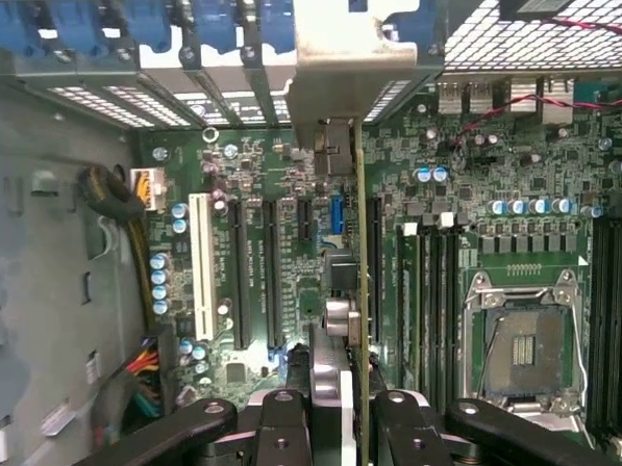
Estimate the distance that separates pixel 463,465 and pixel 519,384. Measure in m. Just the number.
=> 0.197
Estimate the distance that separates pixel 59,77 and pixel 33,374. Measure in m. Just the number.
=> 0.108
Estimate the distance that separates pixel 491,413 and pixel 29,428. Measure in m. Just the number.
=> 0.156
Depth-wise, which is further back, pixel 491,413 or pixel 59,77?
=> pixel 59,77
